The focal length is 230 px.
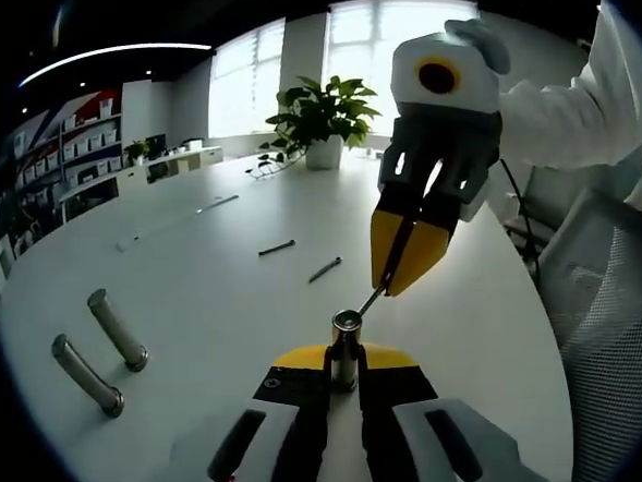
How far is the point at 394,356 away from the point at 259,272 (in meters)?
0.18

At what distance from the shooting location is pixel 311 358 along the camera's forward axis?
9.2 centimetres

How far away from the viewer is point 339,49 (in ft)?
6.56

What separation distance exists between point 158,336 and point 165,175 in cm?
425.4

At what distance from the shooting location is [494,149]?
0.11 m

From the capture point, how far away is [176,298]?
193 millimetres

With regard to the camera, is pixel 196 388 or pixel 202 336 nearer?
pixel 196 388

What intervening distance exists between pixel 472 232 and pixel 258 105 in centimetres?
343.9

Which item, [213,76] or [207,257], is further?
[213,76]

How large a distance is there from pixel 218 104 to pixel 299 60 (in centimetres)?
182.4

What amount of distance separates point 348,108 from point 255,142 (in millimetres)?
2816

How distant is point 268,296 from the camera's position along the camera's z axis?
0.20 metres

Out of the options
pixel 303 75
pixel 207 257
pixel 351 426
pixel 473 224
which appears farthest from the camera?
pixel 303 75

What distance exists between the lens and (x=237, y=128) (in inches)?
127.52

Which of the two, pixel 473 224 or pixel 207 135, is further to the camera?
pixel 207 135

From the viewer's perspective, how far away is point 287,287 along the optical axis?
8.57 inches

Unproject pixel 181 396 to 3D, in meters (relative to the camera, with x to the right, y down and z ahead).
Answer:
(-0.095, 0.101, 0.106)

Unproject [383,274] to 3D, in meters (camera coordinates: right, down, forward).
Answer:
(0.035, 0.019, 0.127)

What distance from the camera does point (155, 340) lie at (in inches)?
5.62

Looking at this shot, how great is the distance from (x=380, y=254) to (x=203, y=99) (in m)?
4.69

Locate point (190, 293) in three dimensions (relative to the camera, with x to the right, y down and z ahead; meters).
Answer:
(-0.132, 0.052, 0.201)

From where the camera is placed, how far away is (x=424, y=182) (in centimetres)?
13.6

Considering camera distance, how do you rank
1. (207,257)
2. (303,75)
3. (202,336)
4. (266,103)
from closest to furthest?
1. (202,336)
2. (207,257)
3. (303,75)
4. (266,103)
